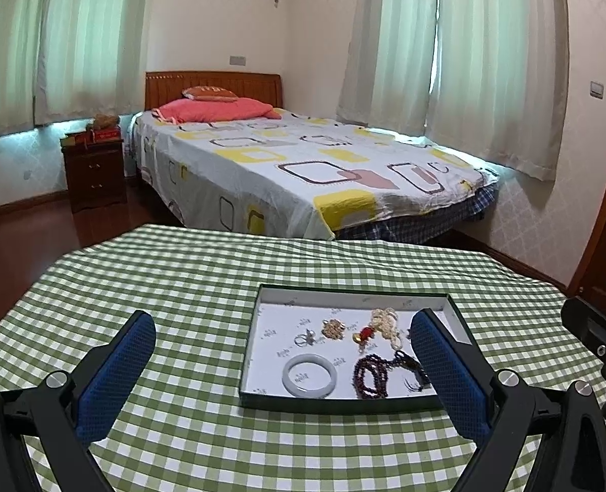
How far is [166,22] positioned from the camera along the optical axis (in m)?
1.864

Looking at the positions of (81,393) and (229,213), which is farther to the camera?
(229,213)

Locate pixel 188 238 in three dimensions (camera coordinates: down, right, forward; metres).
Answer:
(-0.015, -0.264, 0.689)

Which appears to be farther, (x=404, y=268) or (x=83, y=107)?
(x=83, y=107)

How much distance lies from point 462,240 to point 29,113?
3109mm

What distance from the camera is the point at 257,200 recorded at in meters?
0.888

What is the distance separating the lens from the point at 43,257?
125.8 centimetres

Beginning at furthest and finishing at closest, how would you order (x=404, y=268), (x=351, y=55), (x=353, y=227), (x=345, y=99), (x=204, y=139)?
(x=345, y=99), (x=351, y=55), (x=204, y=139), (x=353, y=227), (x=404, y=268)

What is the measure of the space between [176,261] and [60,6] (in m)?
2.271

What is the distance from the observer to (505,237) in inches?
63.67

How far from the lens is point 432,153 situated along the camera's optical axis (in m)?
1.632

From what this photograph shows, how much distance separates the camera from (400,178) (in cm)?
111.3

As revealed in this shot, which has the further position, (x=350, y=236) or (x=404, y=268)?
(x=350, y=236)

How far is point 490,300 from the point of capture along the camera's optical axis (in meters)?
0.553

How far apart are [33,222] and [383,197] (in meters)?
2.202

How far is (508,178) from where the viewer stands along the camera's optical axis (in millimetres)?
1524

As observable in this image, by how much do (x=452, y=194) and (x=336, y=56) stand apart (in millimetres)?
1724

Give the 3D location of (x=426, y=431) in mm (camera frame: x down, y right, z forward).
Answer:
(226, 152, 307)

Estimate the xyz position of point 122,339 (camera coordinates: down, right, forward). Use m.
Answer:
(0.031, -0.057, 0.085)

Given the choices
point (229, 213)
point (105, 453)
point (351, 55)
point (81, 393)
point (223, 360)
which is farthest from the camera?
point (351, 55)

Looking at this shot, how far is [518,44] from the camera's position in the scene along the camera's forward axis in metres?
1.128

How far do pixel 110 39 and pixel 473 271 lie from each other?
8.483ft

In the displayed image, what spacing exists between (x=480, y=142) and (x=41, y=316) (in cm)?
199.2
